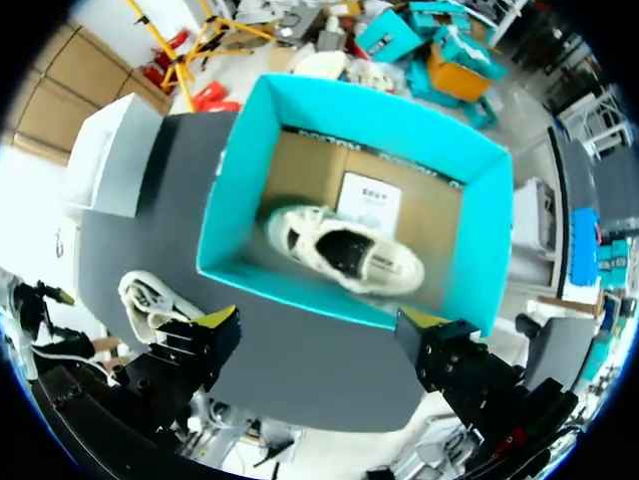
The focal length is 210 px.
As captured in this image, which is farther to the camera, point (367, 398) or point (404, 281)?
point (367, 398)

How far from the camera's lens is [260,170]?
33.5 cm

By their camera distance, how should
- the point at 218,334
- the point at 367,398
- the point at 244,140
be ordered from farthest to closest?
1. the point at 367,398
2. the point at 244,140
3. the point at 218,334

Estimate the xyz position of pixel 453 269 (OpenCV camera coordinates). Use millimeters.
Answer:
(254, 57, 343)

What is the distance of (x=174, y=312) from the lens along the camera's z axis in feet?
1.057

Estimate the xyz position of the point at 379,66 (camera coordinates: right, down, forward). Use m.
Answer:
(0.404, -1.157, 1.035)

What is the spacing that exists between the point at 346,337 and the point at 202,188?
16.06 inches

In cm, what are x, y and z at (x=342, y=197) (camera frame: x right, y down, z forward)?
(4.1, -7.6, 37.4)

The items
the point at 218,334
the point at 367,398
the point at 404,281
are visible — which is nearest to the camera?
the point at 218,334

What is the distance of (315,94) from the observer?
0.260 m

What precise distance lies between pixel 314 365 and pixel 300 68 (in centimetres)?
147.9

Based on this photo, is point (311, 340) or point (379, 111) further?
point (311, 340)

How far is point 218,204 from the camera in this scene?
23.6 centimetres

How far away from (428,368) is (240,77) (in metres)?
1.864

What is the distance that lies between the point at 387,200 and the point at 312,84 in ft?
0.773

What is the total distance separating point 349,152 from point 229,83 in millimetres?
1546

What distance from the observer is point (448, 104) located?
3.510 feet

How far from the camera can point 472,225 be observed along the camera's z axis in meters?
0.310

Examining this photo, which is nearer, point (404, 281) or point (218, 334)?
point (218, 334)

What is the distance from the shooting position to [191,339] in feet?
0.208

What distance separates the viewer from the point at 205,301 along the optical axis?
0.371m

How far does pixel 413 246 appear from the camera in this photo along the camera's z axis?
0.363m

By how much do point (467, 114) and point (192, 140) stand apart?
1697 millimetres
